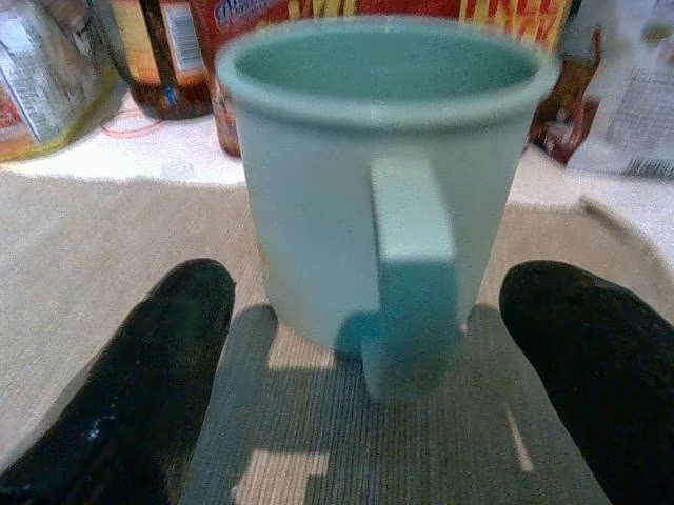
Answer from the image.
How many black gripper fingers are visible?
Two.
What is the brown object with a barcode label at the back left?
It looks like a brown bottle or jar with a label.
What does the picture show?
A light green mug stands on a beige ribbed cloth between two black gripper fingers, with a bottle and packaged goods behind it.
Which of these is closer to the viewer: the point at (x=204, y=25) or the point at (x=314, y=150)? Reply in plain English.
The point at (x=314, y=150) sits closer.
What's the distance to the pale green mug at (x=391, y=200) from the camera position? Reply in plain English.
7.3 cm or so.
